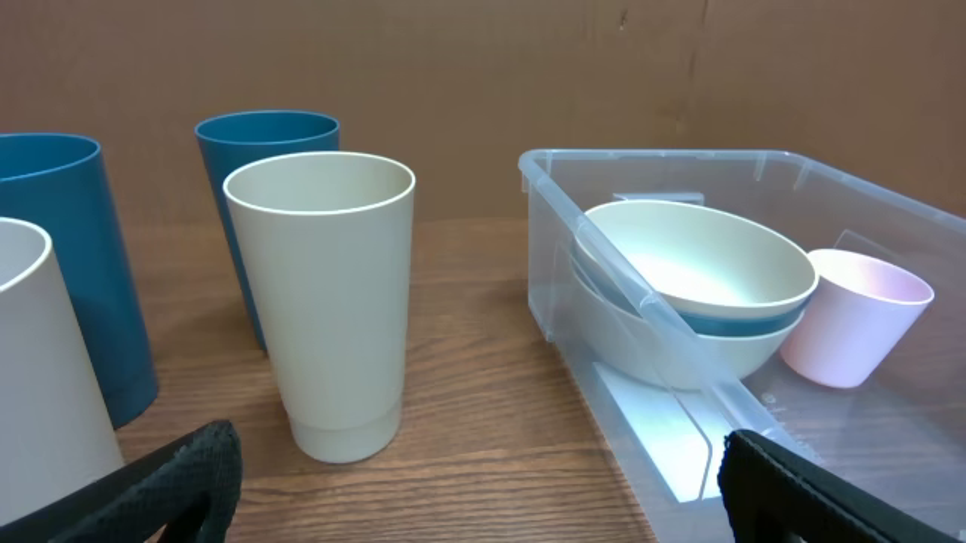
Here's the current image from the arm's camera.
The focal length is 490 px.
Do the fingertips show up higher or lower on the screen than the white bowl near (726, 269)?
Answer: lower
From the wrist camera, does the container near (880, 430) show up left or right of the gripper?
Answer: right
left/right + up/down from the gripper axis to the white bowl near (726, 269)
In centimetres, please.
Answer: 20.0 right; 10.3 down
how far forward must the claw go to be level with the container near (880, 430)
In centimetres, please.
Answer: 18.5
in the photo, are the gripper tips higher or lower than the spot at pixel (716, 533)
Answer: higher
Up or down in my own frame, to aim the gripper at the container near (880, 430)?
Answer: down
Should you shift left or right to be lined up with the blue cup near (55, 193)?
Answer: left
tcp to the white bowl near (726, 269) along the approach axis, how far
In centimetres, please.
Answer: 29.5
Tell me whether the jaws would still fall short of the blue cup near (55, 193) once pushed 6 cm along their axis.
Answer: yes
